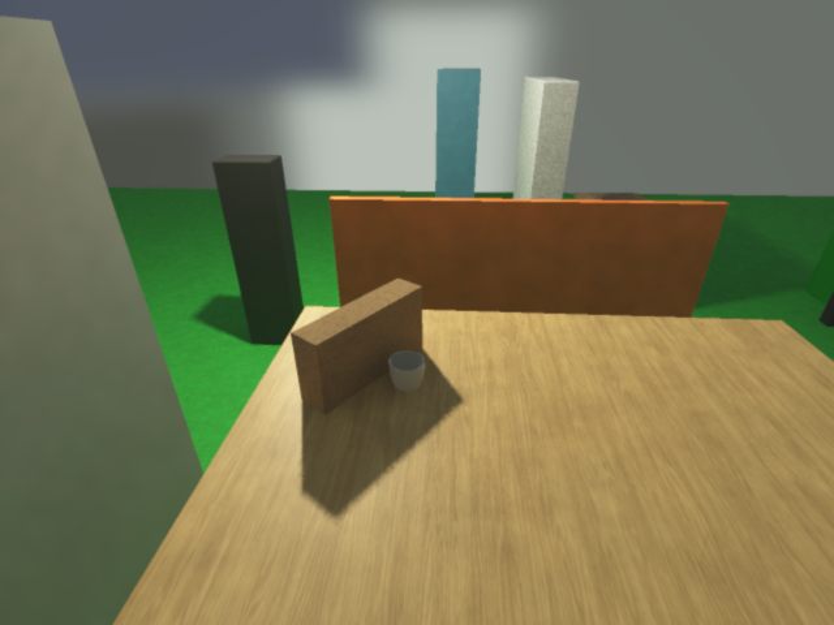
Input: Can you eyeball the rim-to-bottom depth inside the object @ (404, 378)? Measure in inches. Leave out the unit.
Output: 1.5
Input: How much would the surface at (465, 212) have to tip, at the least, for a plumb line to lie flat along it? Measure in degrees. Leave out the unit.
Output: 0
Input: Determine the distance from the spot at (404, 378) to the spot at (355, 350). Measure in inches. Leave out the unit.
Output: 3.3
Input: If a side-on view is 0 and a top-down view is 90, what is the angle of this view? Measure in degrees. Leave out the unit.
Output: 29
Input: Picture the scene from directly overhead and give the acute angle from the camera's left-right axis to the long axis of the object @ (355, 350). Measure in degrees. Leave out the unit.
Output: 51
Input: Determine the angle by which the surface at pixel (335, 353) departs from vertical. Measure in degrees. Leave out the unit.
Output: 0
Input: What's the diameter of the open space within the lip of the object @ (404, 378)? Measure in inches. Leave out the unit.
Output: 1.9
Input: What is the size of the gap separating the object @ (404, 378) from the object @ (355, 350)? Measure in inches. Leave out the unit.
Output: 0.6
